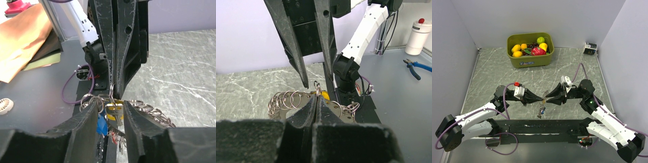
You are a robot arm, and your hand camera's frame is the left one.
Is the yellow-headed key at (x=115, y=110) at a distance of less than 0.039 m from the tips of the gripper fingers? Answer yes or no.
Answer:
Yes.
